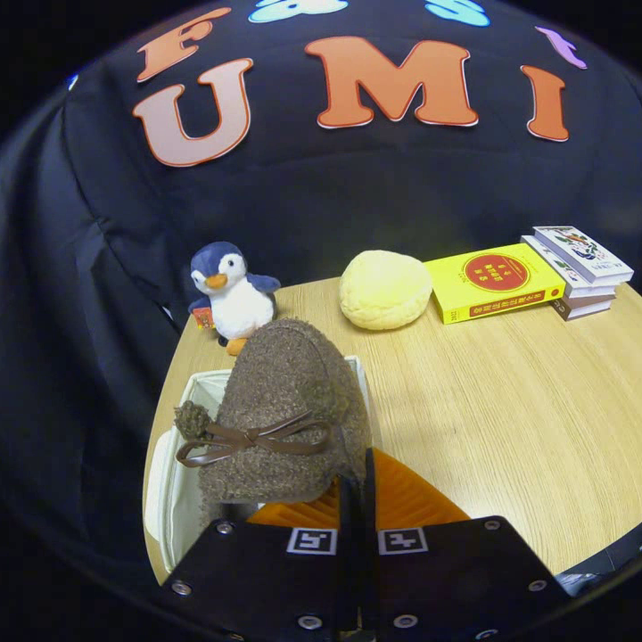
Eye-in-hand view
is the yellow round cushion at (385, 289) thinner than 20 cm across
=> yes
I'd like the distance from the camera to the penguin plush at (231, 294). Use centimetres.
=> About 47.1 cm from the camera.
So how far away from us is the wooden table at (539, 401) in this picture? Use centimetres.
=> The depth is 37.5 cm.
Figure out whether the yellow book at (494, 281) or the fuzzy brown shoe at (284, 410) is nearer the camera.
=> The nearer one is the fuzzy brown shoe.
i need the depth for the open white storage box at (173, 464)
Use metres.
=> I'd say 0.198 m.
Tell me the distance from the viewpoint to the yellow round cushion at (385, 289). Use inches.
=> 17.9 in.
